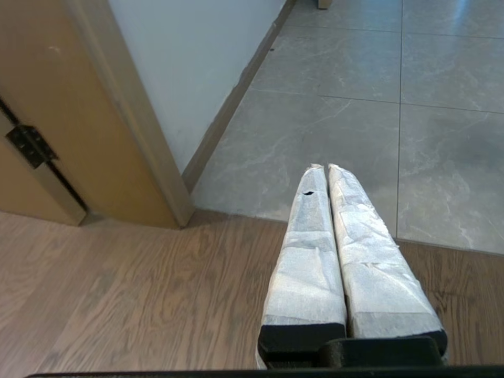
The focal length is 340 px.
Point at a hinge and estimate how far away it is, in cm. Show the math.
Location: (25, 138)
Opposite edges: (21, 154), (41, 137)
Span in the image = √((41 − 21)² + (154 − 137)²) = 26 px
Real span ≈ 5.7 cm
Depth = focal length × real span ÷ span in the image = 340 × 5.7 ÷ 26 = 74.5 cm
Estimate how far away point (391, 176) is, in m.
1.028
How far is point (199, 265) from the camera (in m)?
0.847
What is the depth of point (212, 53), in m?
1.046
